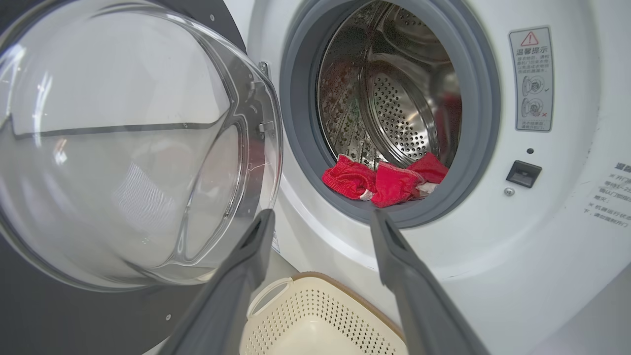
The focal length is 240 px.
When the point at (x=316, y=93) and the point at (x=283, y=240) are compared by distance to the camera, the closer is the point at (x=316, y=93).
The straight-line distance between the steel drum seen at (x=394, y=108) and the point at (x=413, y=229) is 42.7 cm.
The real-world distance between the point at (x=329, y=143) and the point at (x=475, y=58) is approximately 32.1 cm.
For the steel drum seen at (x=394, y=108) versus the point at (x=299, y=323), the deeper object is the steel drum seen at (x=394, y=108).
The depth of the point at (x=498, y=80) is 20.4 cm.
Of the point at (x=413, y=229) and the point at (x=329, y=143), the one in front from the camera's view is the point at (x=413, y=229).
